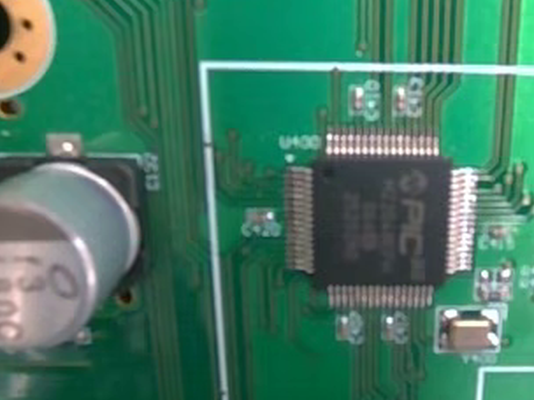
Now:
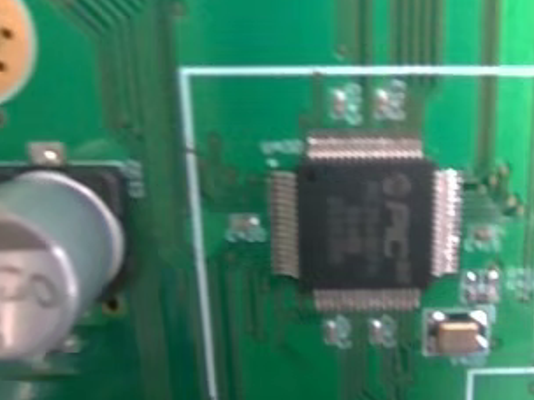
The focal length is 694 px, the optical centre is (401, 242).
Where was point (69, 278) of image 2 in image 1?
[89, 269]
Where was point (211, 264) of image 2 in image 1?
[226, 258]
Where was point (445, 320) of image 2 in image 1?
[457, 317]
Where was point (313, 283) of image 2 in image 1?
[327, 278]
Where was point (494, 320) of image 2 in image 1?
[506, 318]
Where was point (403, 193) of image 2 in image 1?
[419, 191]
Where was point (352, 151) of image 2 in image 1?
[369, 148]
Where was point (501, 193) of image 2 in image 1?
[516, 192]
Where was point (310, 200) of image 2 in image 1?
[326, 196]
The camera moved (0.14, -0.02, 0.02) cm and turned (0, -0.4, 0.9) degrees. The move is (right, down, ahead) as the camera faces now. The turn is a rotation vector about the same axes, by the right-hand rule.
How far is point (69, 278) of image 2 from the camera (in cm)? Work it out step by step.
Match in image 1: (89, 269)
Lens distortion: small
Corrected for the turn = (89, 269) rotated by (0, 0.4, -0.9) degrees = (95, 274)
Shift in x = 95 - 69 = 26 px
Pixels from centre = 95 - 401 = -306 px
Depth = (focal length * move right - pixels from centre * move ahead) / shift = (694 * 0.14 - (-306) * 0.02) / 26 = (97.16 - (-6.12)) / 26 = 103.28 / 26 = 4.0 cm
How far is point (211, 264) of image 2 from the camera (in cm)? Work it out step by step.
Match in image 1: (226, 258)
Lens distortion: small
Corrected for the turn = (226, 258) rotated by (0, 0.4, -0.9) degrees = (231, 261)
Shift in x = 231 - 211 = 20 px
Pixels from centre = 231 - 401 = -170 px
Depth = (focal length * move right - pixels from centre * move ahead) / shift = (694 * 0.14 - (-170) * 0.02) / 20 = (97.16 - (-3.4)) / 20 = 100.56 / 20 = 5.0 cm
